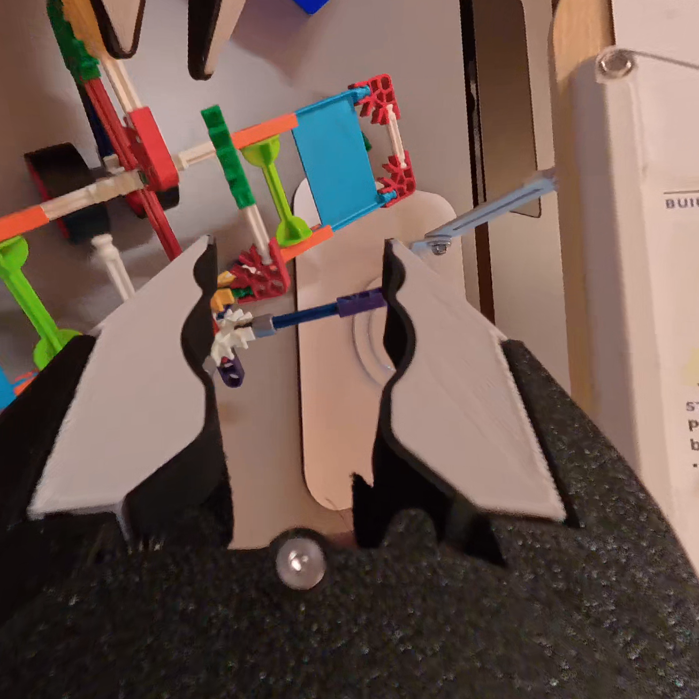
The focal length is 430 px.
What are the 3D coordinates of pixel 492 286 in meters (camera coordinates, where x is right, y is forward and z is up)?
(0.129, 0.410, 0.065)

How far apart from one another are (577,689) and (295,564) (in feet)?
0.099

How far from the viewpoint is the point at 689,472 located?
17.7 cm

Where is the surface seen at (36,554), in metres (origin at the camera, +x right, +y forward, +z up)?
(-0.041, 0.056, -0.026)

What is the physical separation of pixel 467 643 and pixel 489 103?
18.65 inches

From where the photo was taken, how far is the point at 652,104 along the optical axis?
6.85 inches

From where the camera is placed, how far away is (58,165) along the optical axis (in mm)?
162

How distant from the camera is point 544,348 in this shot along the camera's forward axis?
1.504 ft

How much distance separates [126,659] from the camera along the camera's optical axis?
0.047 metres

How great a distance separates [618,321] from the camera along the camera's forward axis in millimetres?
161

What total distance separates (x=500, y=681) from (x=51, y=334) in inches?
5.57

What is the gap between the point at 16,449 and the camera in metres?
0.066

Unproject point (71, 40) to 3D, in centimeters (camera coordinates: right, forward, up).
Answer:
(-8.8, 11.4, 9.8)

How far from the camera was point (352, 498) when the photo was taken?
1.004 ft

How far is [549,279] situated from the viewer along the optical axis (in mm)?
469

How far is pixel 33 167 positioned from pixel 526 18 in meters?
0.542
